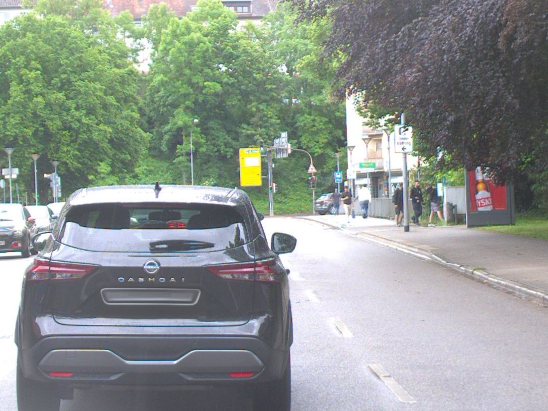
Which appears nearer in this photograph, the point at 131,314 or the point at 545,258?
the point at 131,314

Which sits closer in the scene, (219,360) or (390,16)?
(219,360)

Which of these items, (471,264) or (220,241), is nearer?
(220,241)

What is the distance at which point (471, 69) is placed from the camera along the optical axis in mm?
35321

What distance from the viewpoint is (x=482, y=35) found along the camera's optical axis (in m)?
35.0

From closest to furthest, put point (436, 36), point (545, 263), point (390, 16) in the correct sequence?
1. point (545, 263)
2. point (436, 36)
3. point (390, 16)

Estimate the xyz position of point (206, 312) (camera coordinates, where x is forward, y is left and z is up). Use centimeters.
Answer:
(1052, 41, -65)

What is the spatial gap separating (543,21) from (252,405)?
21.9 metres

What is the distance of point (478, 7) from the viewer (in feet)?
116

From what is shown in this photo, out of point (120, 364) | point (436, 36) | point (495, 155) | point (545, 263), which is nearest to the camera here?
point (120, 364)

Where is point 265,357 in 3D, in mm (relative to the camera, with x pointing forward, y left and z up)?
(10577, 52, -926)

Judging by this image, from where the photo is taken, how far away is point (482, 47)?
1393 inches

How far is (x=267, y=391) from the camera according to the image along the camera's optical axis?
10.5m

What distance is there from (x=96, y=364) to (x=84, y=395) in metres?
0.34

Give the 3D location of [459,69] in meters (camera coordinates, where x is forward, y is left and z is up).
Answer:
(35.74, -3.83, 2.79)

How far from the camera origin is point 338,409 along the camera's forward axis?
12.5 m

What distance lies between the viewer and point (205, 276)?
417 inches

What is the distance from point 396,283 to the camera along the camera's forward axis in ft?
97.5

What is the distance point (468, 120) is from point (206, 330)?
30911 millimetres

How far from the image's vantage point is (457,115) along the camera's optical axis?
41.3m

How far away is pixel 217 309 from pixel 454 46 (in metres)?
24.6

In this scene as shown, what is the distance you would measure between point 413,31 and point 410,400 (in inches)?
1083

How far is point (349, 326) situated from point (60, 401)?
972cm
